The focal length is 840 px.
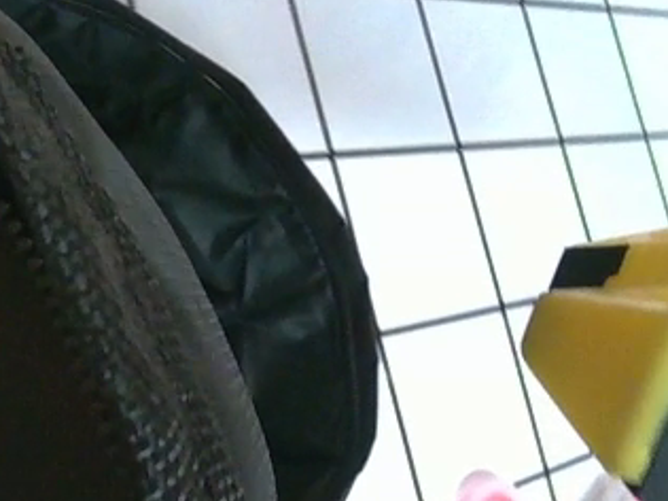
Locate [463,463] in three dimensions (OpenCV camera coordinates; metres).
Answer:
(0.070, 0.117, 0.461)

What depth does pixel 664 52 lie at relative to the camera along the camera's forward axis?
0.704 m

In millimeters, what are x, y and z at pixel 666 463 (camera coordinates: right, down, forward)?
(58, 38, 151)

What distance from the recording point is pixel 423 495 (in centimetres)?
43.8

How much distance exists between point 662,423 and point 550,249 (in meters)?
0.412

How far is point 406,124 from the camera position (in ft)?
1.658

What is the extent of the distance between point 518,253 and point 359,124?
0.134 m

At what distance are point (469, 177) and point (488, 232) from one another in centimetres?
3.5

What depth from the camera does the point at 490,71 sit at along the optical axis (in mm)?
566

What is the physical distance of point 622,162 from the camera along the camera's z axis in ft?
2.065

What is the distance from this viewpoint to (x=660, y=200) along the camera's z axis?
64.5cm

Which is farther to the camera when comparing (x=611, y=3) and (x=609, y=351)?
(x=611, y=3)

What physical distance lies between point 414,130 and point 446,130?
0.087 ft

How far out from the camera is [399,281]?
0.468m

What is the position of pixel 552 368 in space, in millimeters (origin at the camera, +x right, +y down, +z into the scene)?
(43, 24, 172)

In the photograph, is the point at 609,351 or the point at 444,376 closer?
the point at 609,351

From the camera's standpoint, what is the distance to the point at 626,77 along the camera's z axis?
661 millimetres

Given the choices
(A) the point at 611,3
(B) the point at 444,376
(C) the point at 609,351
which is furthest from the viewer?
(A) the point at 611,3

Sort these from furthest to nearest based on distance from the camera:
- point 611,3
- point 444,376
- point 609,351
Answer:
point 611,3 > point 444,376 > point 609,351

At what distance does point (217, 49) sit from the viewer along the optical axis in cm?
43.6

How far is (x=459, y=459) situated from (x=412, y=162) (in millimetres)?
171
